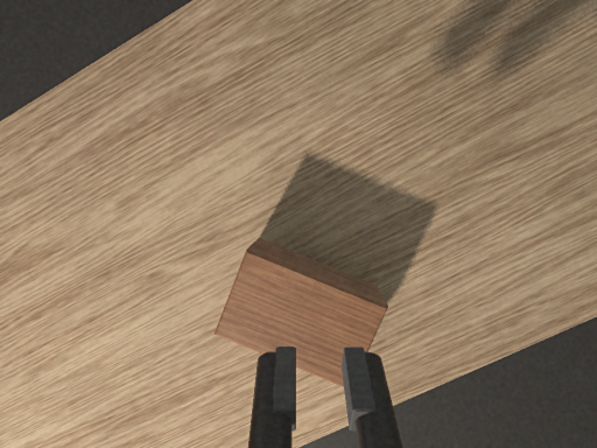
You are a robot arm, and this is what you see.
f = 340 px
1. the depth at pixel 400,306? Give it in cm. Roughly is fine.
approx. 22 centimetres
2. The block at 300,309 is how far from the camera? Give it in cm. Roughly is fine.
approx. 19 centimetres
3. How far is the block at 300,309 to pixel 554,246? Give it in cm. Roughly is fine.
approx. 17 centimetres
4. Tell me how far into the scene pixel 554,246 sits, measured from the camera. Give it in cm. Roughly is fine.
approx. 21 centimetres
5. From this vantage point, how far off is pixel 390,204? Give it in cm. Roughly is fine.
approx. 22 centimetres
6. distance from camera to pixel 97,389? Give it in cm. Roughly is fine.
approx. 25 centimetres
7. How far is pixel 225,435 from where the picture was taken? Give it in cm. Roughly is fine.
approx. 24 centimetres
